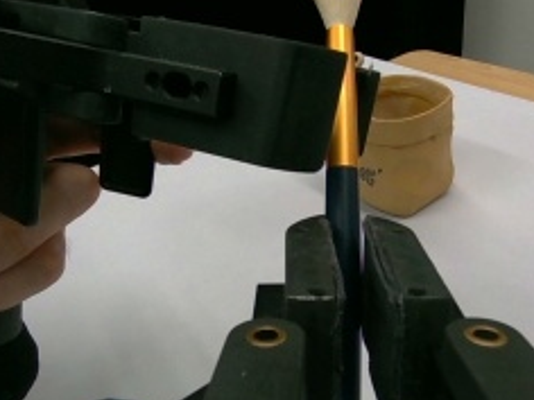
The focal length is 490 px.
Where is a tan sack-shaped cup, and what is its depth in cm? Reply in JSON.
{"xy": [408, 154], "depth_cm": 31.7}
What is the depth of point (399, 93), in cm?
35.7
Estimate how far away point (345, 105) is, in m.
0.096
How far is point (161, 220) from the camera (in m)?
0.396
